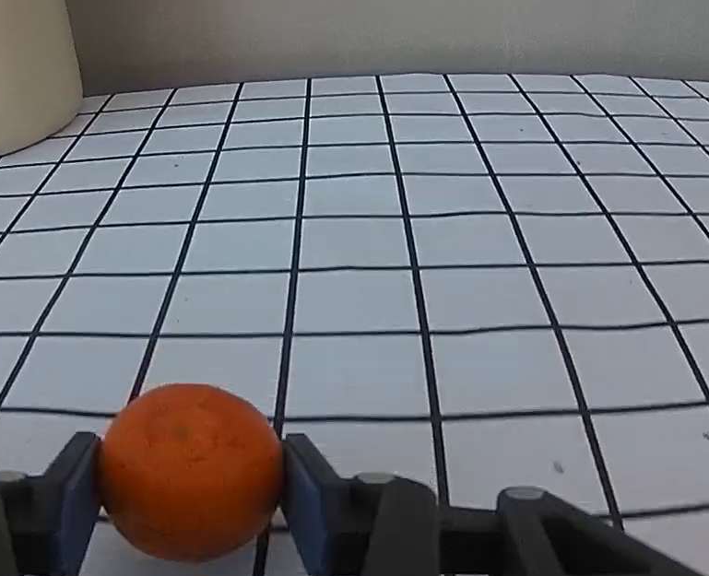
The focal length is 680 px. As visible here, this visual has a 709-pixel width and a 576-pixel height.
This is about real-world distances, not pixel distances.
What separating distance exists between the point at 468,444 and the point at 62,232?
209 mm

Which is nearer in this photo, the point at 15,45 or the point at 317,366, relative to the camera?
the point at 317,366

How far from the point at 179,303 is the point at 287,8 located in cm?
29.2

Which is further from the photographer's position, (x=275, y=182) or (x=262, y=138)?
(x=262, y=138)

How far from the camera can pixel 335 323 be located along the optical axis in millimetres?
240

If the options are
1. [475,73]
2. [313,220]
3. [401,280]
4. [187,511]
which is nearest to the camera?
[187,511]

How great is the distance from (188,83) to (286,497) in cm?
42.1

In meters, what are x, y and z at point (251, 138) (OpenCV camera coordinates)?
(-0.056, -0.084, 0.378)

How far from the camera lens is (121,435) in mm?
125

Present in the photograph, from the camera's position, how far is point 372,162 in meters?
0.35

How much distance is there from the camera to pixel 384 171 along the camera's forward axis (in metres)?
0.34

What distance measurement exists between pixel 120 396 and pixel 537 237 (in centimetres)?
17.9

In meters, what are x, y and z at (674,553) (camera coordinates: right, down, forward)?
(0.088, 0.067, 0.158)

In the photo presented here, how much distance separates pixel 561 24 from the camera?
46.7cm

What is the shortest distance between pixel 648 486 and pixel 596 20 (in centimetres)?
39.3

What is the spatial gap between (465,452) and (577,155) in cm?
21.7

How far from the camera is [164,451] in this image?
0.12m

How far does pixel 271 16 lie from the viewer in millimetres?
462

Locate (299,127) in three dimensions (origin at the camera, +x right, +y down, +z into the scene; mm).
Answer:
(-30, -92, 388)

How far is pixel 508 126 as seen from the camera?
0.38 meters

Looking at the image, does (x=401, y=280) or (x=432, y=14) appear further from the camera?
(x=432, y=14)

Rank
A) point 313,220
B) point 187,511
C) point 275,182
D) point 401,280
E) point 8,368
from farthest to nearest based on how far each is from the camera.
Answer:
point 275,182, point 313,220, point 401,280, point 8,368, point 187,511

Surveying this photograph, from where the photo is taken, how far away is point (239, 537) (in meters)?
0.12
